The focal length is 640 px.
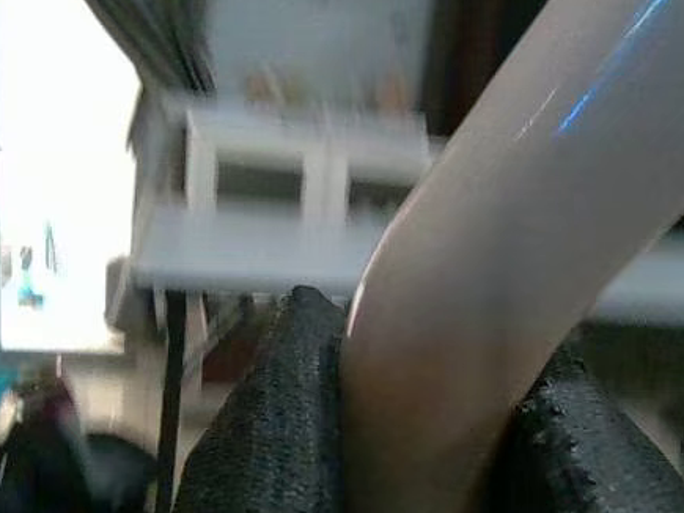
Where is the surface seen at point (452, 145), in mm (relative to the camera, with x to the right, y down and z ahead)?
(12, -13, 72)

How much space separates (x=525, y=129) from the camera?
0.064 meters

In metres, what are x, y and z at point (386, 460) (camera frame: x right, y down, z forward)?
(0.005, 0.023, 0.070)

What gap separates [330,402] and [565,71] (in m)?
0.041

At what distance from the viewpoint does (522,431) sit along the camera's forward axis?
67 mm

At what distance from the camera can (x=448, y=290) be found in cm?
6.5

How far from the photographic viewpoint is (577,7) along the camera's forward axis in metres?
0.065

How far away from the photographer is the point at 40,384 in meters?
1.064

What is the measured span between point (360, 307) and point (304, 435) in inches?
0.70

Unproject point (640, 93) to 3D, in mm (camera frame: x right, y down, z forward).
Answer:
(29, -16, 61)

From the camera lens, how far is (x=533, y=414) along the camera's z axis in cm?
6.7

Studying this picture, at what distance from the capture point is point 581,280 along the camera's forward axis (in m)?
0.064

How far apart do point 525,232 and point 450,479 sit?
2.9 centimetres

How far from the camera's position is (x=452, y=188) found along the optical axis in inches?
2.68

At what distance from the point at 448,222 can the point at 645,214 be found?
2.0cm

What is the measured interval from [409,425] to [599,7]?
47mm

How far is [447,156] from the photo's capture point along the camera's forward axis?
71 millimetres
